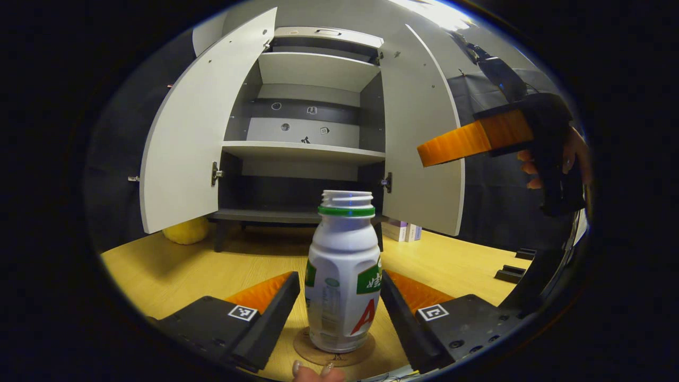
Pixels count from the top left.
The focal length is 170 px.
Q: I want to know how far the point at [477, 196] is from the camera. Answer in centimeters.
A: 78.3 cm, roughly.
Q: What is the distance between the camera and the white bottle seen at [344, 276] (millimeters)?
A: I'd estimate 96 mm.
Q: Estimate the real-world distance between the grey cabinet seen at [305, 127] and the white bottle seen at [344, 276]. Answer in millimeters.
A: Just about 711 mm.
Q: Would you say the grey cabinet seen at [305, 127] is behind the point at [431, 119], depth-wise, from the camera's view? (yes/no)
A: yes
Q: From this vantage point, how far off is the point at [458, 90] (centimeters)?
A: Roughly 78.7 cm from the viewpoint.
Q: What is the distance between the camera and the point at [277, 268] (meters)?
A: About 0.355 m from the camera.
